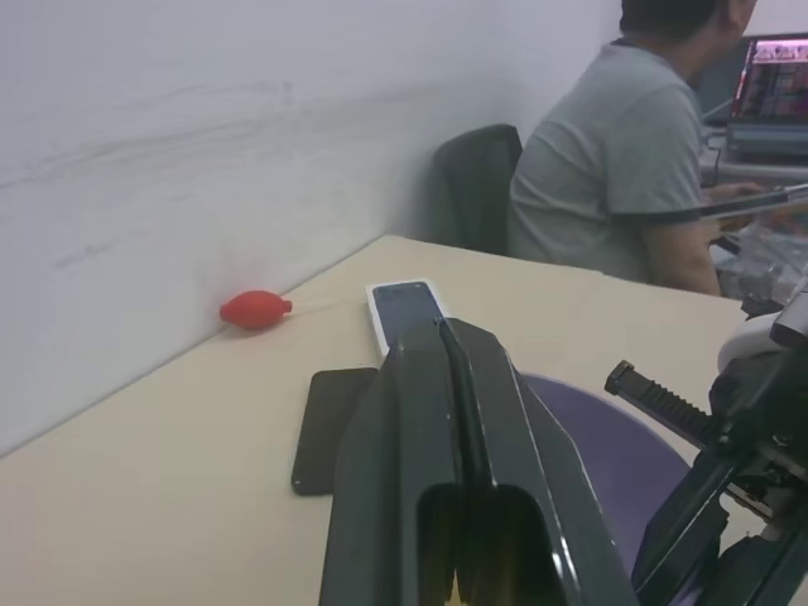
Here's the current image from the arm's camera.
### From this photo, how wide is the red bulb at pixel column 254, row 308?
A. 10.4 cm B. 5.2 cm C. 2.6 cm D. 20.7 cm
B

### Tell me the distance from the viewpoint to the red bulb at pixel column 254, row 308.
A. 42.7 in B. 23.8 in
B

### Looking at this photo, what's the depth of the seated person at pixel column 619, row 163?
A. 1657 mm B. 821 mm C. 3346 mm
B

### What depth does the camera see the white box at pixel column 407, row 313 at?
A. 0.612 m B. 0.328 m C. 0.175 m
A

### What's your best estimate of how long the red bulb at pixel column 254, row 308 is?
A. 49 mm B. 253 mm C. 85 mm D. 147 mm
C

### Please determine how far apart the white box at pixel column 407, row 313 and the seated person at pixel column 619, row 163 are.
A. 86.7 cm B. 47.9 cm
B

